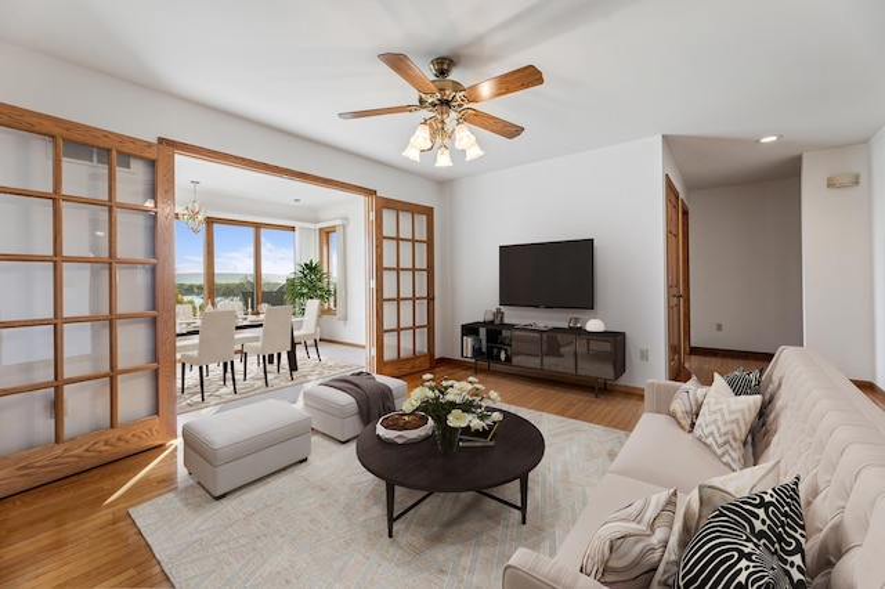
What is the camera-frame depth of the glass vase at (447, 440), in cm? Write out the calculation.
Edge pixels: (447, 425), (447, 455)
Actual size across the line of sight ≈ 15.4 cm
Size in the image = 455 - 425 = 30 px
Focal length ≈ 380 px
Distance = focal length * actual size / size in the image = 380 * 15.4 / 30 = 195.1 cm
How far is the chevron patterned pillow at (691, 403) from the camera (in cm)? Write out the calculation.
Edge pixels: (696, 378), (678, 424)
Actual size across the line of sight ≈ 26.8 cm
Size in the image = sqrt((696 - 678)^2 + (424 - 378)^2) = 49 px
Distance = focal length * actual size / size in the image = 380 * 26.8 / 49 = 207.8 cm
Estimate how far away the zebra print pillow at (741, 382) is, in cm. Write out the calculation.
Edge pixels: (723, 378), (762, 378)
Actual size across the line of sight ≈ 19.8 cm
Size in the image = 762 - 723 = 39 px
Distance = focal length * actual size / size in the image = 380 * 19.8 / 39 = 192.9 cm
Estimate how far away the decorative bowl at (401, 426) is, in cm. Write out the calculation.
Edge pixels: (375, 428), (434, 428)
Actual size across the line of sight ≈ 32.7 cm
Size in the image = 434 - 375 = 59 px
Distance = focal length * actual size / size in the image = 380 * 32.7 / 59 = 210.6 cm
